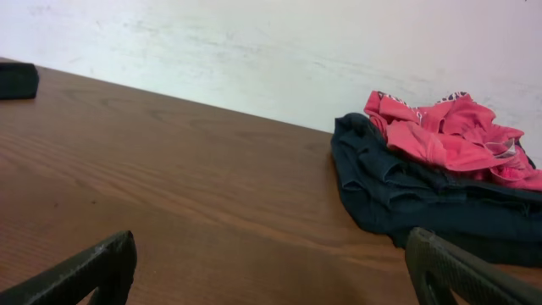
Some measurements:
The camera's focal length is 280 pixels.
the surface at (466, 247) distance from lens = 338 millimeters
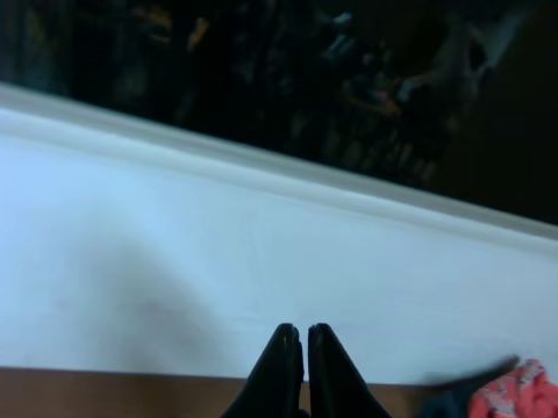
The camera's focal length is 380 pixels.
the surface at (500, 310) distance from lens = 608 millimeters
